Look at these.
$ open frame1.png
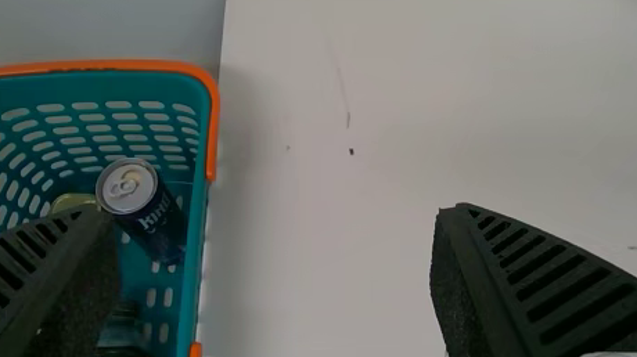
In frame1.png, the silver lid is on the left.
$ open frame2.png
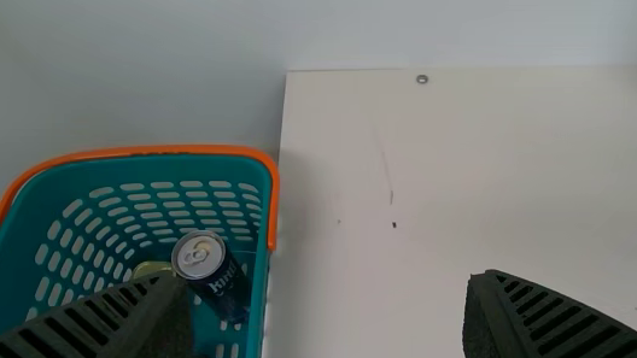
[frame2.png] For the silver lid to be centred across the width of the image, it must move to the right.
